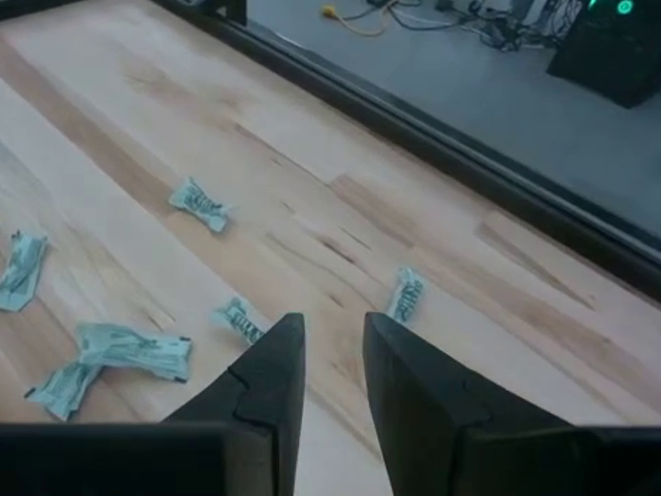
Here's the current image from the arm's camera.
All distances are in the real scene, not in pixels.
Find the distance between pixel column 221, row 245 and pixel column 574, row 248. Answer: ~11.2 inches
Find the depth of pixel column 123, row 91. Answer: ~17.4 inches
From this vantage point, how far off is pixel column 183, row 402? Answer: ~10.1 inches
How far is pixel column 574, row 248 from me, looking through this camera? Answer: ~15.4 inches
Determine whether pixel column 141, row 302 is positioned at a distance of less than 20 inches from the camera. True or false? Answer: True
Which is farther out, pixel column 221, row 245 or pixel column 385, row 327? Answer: Pixel column 221, row 245
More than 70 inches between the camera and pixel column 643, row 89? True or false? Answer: True
